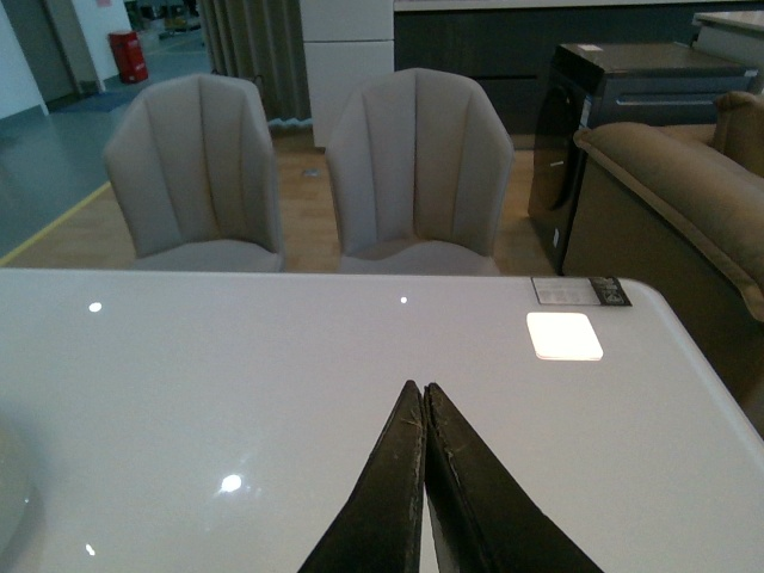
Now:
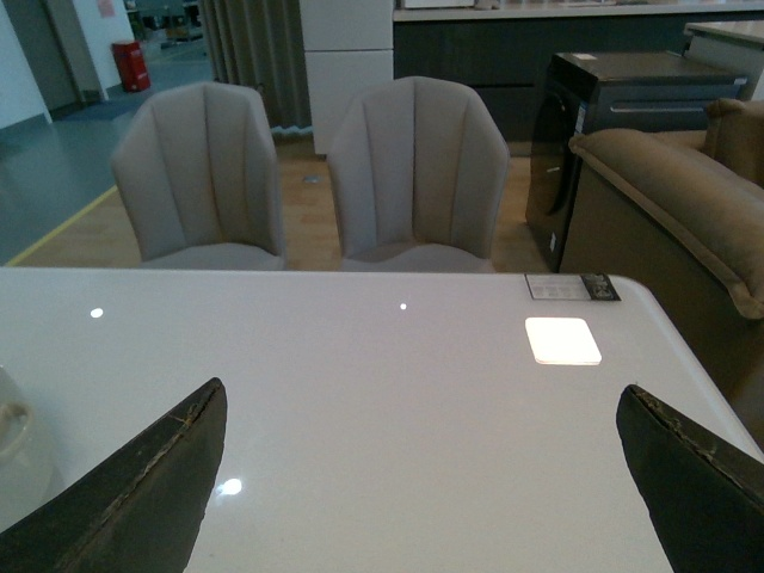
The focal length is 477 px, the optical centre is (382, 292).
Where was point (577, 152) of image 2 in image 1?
[582, 146]
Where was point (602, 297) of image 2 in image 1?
[612, 302]
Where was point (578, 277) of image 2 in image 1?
[587, 280]
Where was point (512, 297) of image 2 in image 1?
[518, 302]
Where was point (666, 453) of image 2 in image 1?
on the gripper
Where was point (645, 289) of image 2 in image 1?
[657, 294]
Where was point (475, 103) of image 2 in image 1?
[479, 95]
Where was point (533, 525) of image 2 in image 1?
hidden
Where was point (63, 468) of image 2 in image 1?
[44, 487]
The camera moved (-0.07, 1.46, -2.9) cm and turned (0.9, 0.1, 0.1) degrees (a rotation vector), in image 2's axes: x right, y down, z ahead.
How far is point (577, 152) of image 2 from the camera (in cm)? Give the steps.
In image 1: (582, 146)
Lens distortion: small
Without the rotation = (582, 146) rotated by (-0.9, -0.1, -0.1) degrees = (580, 154)
Parallax in x = 580 - 577 = 3 px, too small to triangulate
Depth ~ 165.9 cm
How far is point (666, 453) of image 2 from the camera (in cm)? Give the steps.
In image 1: it moves with the camera, so can't triangulate
Depth ~ 8.5 cm
